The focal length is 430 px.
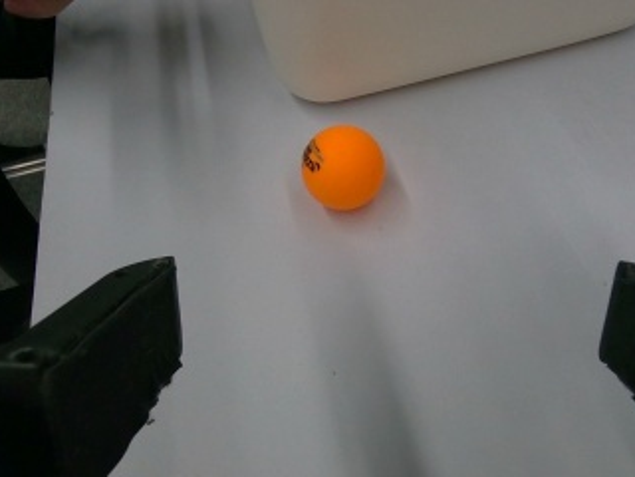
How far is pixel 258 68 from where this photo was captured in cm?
28.9

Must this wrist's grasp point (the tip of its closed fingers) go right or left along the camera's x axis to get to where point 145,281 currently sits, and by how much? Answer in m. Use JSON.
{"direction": "left", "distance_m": 0.043}

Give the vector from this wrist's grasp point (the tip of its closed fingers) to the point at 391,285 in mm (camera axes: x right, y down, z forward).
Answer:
(19, 15, 89)

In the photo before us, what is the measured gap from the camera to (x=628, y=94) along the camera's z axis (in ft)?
0.782

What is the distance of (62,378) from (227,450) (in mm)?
144

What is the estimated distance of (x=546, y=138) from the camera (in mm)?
231

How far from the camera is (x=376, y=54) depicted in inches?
8.98

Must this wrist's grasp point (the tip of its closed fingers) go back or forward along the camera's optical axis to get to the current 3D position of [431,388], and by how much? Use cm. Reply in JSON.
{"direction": "forward", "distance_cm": 6.4}

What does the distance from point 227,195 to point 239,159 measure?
25 millimetres

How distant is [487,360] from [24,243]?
1.527 ft

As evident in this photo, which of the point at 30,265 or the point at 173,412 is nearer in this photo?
the point at 173,412

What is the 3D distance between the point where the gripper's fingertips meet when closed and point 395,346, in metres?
0.087

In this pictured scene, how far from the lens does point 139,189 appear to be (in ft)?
0.820

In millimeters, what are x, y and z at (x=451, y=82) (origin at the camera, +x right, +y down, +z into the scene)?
(83, -96, 261)

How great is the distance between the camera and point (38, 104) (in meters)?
1.273

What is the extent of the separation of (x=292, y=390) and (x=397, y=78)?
178mm

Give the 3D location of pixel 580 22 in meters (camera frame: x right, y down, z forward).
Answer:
(0.153, -0.125, 0.239)

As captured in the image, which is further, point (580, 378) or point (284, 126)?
point (284, 126)

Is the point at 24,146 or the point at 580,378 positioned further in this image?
the point at 24,146

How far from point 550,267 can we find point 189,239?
0.179m

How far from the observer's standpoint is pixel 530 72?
0.843ft

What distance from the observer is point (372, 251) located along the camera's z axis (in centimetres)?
21.1

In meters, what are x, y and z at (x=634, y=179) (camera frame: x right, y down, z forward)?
(0.163, -0.030, 0.210)

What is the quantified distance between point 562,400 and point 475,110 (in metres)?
0.162

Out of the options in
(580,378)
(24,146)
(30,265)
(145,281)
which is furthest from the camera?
(24,146)

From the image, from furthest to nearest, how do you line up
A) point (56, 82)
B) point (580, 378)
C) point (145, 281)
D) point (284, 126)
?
point (56, 82) > point (284, 126) > point (580, 378) > point (145, 281)

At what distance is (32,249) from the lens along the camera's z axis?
0.467 metres
